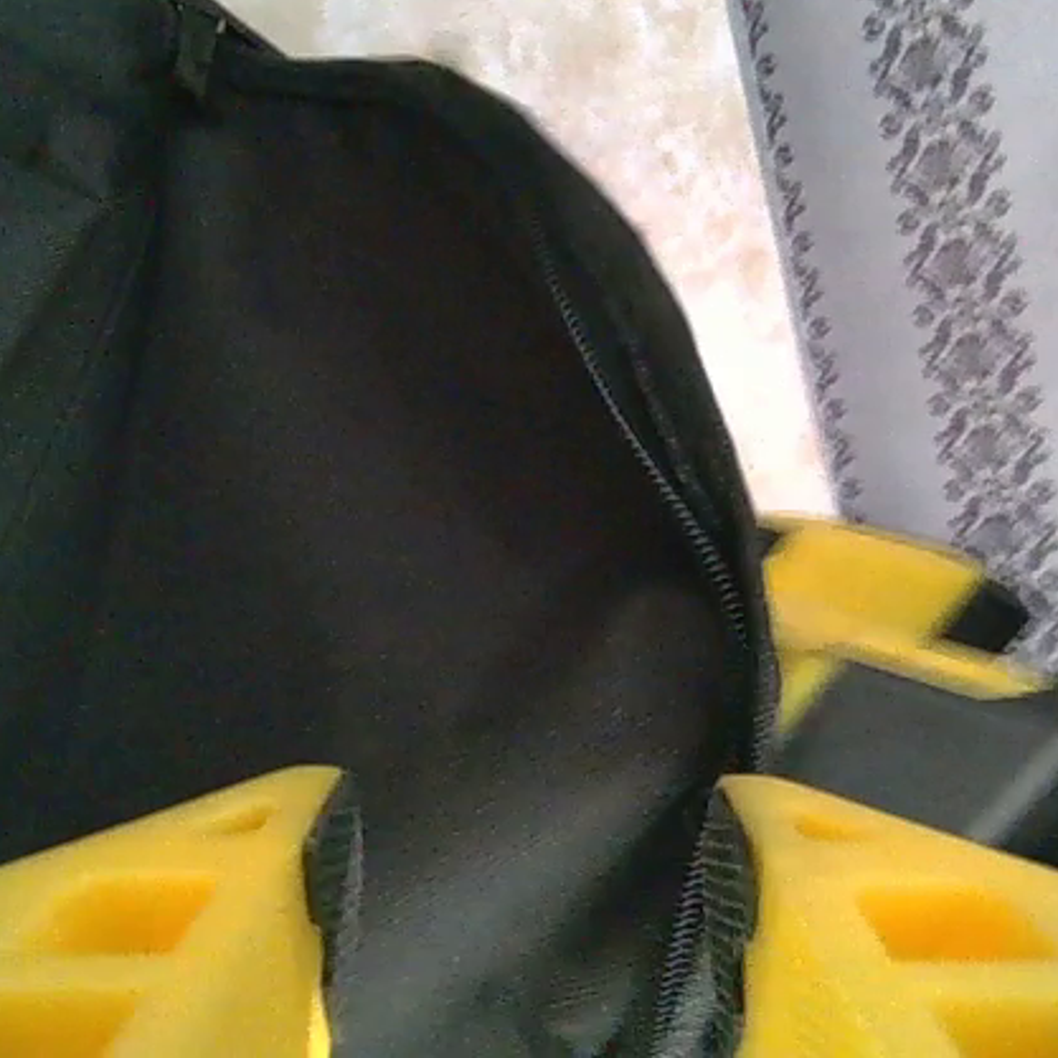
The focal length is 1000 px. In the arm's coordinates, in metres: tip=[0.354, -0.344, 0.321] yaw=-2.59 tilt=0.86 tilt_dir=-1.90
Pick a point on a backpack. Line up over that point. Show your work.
Backpack: pixel (222, 412)
Where the gripper would land: (17, 633)
Gap right in the picture ≈ 0.051 m
Gap up in the picture ≈ 0.053 m
Picture right, in the arm's axes = (cos(yaw), sin(yaw)) = (cos(-2.59), sin(-2.59)) = (-0.852, -0.524)
Picture up, in the arm's axes = (-sin(yaw), cos(yaw)) = (0.524, -0.852)
Move = gap right × picture right + gap up × picture up = 0.051 × (-0.852, -0.524) + 0.053 × (0.524, -0.852) = (-0.016, -0.072) m
New position = tip + move = (0.354, -0.344) + (-0.016, -0.072) = (0.338, -0.416) m
Distance to move = √((-0.016)² + (-0.072)²) = 0.074 m
Lined up before the move (within 0.02 m)? 0.074 ≥ 0.02, so no
